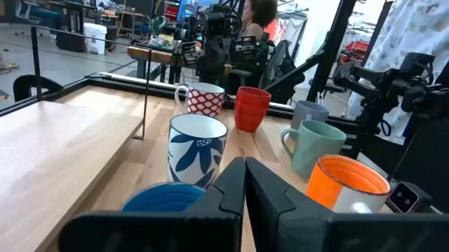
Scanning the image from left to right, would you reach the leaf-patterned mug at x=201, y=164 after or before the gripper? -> before
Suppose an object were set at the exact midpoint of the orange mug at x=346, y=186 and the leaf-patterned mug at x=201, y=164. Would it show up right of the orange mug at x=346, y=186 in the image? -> no
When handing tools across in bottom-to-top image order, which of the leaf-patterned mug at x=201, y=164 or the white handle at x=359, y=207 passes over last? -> the leaf-patterned mug
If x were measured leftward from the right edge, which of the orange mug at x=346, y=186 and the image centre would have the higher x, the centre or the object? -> the centre
